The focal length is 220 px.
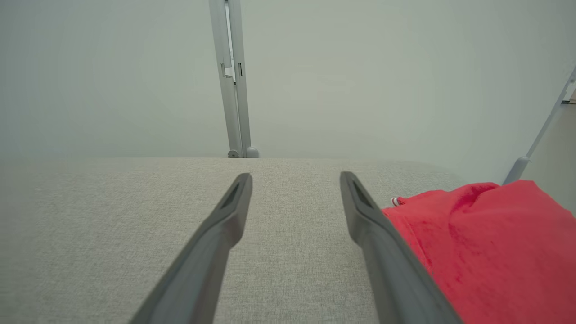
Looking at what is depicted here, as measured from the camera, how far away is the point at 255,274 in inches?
8.51

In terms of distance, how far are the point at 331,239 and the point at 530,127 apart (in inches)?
35.03

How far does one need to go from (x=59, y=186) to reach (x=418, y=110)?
0.86 metres

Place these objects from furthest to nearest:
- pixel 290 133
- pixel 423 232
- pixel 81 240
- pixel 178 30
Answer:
pixel 290 133 > pixel 178 30 > pixel 81 240 > pixel 423 232

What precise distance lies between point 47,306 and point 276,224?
0.746 ft

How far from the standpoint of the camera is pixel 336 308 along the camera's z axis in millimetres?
192

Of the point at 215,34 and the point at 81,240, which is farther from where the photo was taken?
the point at 215,34

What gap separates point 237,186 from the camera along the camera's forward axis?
102 mm

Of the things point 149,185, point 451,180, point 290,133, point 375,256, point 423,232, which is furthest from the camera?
point 290,133

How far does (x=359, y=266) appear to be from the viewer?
0.23 m

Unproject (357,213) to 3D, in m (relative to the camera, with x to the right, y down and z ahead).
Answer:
(0.026, 0.019, 0.084)

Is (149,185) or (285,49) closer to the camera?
(149,185)

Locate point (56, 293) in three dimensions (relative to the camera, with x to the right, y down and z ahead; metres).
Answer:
(-0.216, 0.123, 0.192)

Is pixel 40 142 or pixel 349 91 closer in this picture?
pixel 349 91

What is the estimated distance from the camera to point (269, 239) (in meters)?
0.25

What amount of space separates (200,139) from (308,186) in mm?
512

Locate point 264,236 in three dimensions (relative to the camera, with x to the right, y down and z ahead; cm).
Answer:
(-2.7, 8.6, 25.6)

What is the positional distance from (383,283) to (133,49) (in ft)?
2.57

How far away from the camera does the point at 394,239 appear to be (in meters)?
0.07

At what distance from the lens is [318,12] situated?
1.843ft

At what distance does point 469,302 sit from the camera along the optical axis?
0.511 ft

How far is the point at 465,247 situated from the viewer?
0.593 feet

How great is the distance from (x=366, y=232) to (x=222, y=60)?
0.66 metres
